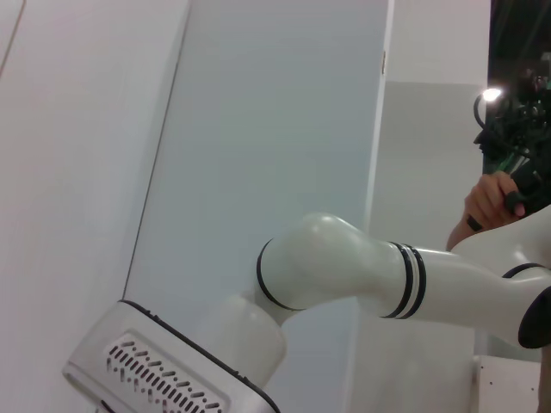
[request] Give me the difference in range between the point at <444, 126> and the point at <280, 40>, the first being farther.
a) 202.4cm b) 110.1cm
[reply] b
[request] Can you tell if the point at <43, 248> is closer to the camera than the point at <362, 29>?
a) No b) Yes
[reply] b
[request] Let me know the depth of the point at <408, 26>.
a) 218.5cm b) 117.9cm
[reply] a
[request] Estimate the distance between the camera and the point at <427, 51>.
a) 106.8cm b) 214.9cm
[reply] b
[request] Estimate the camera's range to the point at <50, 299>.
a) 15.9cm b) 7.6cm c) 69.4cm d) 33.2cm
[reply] c
